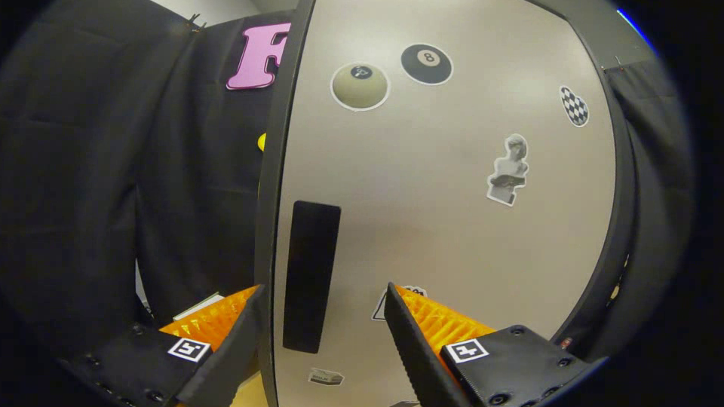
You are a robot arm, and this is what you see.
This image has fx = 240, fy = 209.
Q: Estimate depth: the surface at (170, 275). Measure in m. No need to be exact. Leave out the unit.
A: 0.65
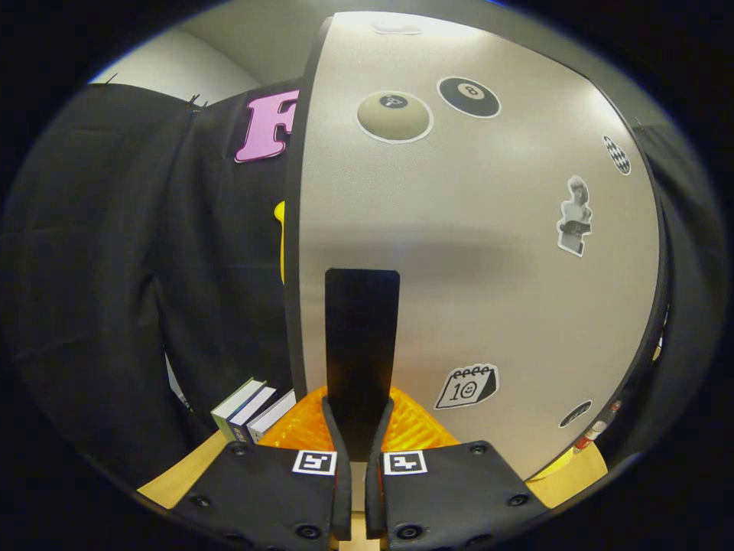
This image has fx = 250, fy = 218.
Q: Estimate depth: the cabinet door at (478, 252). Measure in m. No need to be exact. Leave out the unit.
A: 0.15
